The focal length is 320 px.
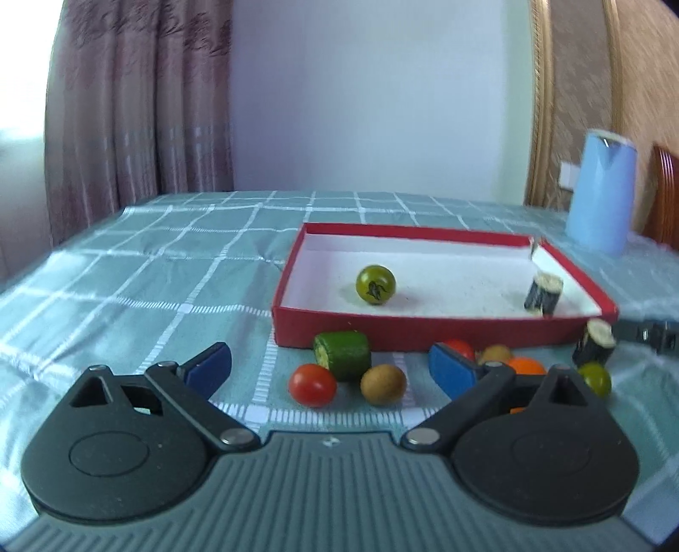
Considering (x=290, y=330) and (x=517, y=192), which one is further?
(x=517, y=192)

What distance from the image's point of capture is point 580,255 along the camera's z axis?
413 mm

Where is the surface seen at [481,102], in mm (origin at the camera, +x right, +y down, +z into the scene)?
(550, -609, 950)

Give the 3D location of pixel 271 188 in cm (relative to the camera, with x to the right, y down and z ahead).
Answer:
(-25.4, -34.6, 130.8)

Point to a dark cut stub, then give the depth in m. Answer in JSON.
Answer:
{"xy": [542, 292], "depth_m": 0.247}

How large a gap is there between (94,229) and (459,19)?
1307 mm

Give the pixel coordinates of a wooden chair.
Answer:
[666,195]

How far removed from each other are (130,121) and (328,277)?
815 mm

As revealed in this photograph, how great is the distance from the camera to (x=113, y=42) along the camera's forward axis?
1.826 ft

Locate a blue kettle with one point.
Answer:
(602, 193)

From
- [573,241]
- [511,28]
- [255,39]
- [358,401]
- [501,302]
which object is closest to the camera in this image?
[358,401]

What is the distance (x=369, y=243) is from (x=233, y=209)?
278 millimetres

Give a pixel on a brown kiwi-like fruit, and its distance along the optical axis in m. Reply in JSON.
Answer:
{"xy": [382, 383], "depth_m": 0.167}

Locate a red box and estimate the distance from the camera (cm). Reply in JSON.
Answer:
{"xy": [441, 329], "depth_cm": 20.3}

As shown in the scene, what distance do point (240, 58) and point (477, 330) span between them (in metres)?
1.382

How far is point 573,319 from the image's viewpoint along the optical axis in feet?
0.645

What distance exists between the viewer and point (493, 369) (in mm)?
91

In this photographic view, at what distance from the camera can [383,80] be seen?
3.336 ft

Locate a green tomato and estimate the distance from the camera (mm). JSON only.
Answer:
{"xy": [376, 284], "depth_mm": 261}

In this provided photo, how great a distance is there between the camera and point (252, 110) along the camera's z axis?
1.183 metres

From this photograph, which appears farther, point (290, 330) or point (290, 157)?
point (290, 157)

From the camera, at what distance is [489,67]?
0.878 metres

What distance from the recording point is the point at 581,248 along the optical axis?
442 mm
